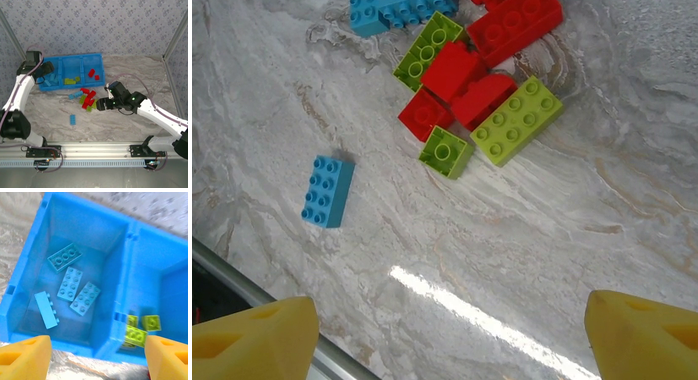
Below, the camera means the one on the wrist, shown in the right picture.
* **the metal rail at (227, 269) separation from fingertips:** 38.6 centimetres.
